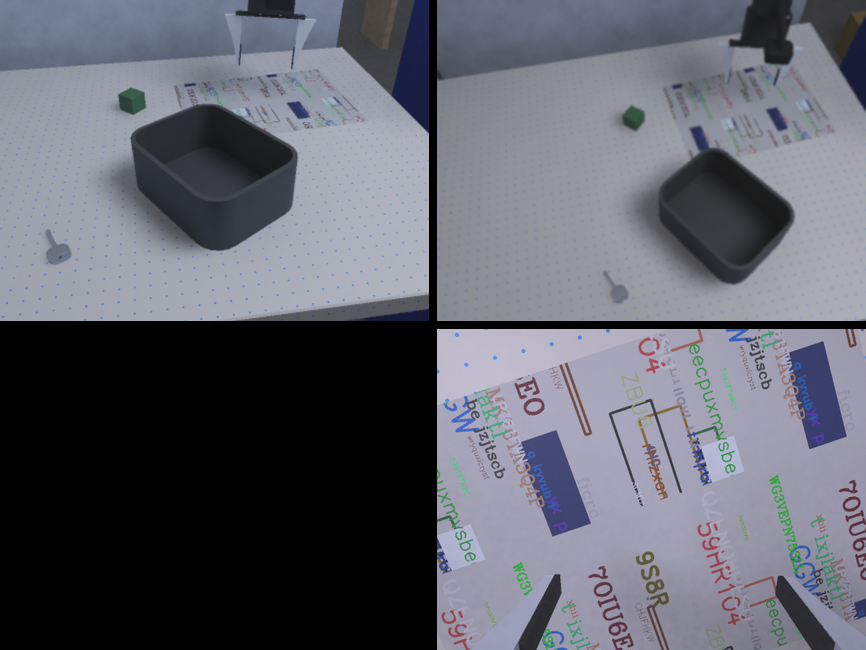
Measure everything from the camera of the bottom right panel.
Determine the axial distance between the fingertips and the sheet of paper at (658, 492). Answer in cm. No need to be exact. Something like 7 cm.
